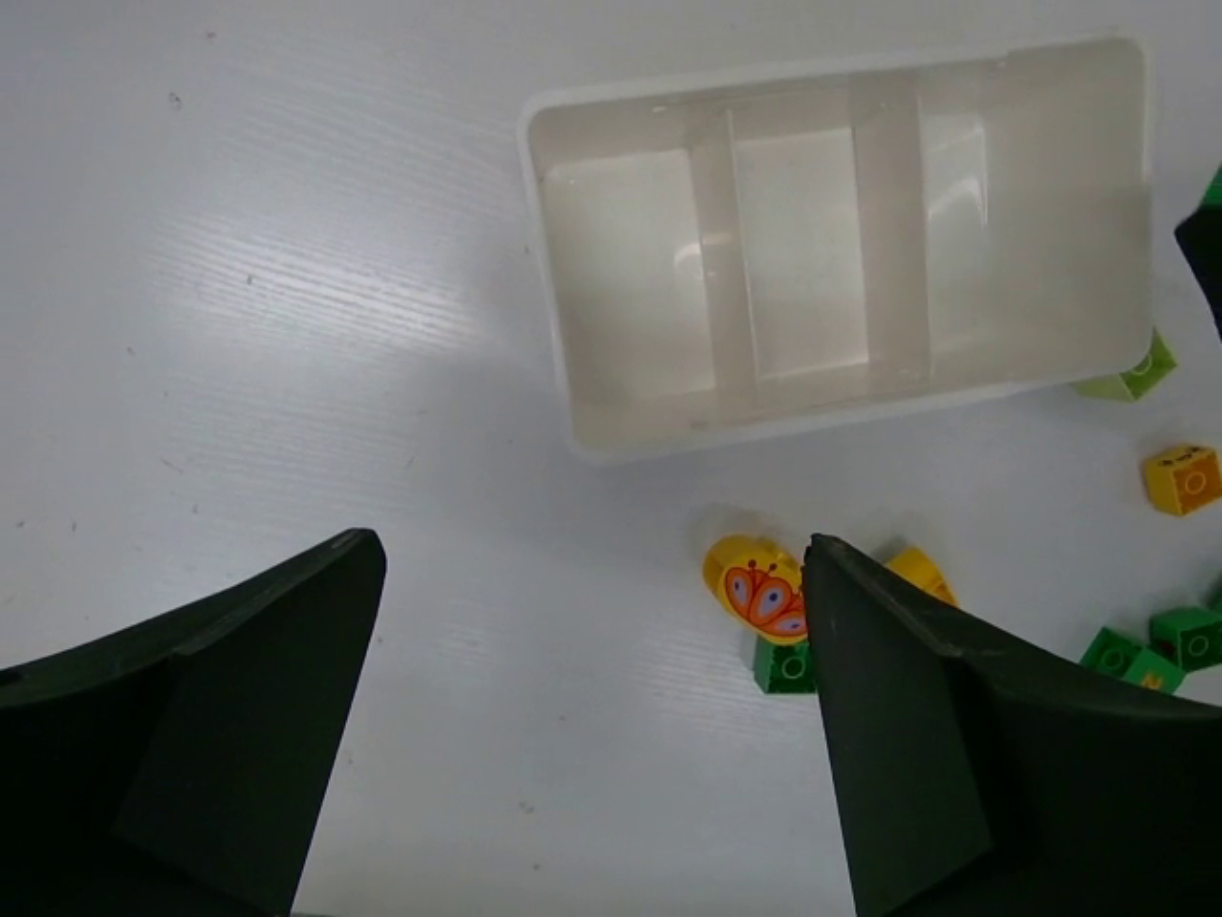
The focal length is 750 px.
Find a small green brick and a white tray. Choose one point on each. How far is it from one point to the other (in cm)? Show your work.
Small green brick: at (783, 667), depth ≈ 41.7 cm
White tray: at (783, 249), depth ≈ 38.8 cm
Difference across the image ≈ 22.5 cm
Depth difference = 41.7 - 38.8 = 2.9 cm
Distance = √(difference across the image² + depth difference²) = √(22.5² + 2.9²) = 22.7 cm
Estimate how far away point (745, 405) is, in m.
0.349
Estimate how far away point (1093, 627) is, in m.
0.468
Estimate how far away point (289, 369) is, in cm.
36.7
